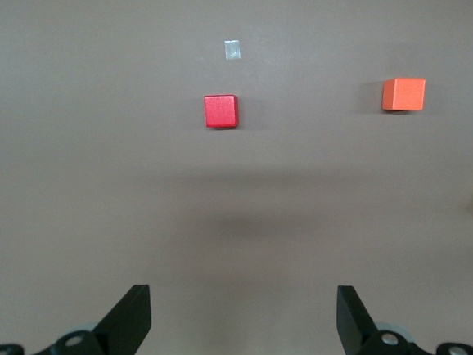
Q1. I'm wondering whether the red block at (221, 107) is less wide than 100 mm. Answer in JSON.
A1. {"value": true}

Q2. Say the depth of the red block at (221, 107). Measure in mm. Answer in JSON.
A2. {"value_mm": 501}

